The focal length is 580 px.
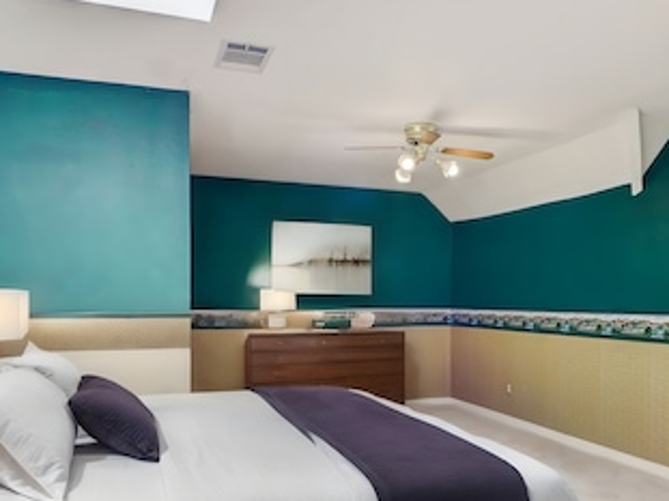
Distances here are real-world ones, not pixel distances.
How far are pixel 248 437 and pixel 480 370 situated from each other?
4.28m

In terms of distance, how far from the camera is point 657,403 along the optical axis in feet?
12.6

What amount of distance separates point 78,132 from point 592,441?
4.34 meters

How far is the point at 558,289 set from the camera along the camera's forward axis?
5.09m

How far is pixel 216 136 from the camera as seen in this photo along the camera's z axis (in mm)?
4991

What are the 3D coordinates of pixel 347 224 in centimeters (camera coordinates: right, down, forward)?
(19, -26, 666)

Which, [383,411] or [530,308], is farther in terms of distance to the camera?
[530,308]

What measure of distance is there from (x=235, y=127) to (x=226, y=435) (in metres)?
2.85

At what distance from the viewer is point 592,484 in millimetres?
3606

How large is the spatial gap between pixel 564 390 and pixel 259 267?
3390 mm

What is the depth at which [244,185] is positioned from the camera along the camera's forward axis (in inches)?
253

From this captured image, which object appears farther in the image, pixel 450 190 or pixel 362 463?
pixel 450 190

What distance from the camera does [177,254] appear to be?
3.96 m

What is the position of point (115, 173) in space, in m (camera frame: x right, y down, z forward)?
(-1.34, -0.46, 3.93)

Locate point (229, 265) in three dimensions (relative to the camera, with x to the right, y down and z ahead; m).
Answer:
(-1.06, 0.19, 6.33)

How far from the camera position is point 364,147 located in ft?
16.6

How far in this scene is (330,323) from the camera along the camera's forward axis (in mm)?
6446

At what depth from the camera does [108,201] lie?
390 cm

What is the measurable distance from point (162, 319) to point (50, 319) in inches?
24.7

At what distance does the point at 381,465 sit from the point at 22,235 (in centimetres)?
284

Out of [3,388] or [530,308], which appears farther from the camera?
[530,308]

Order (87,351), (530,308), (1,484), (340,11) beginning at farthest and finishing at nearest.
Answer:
(530,308), (87,351), (340,11), (1,484)

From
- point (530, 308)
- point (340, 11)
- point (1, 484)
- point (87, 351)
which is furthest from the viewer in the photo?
point (530, 308)
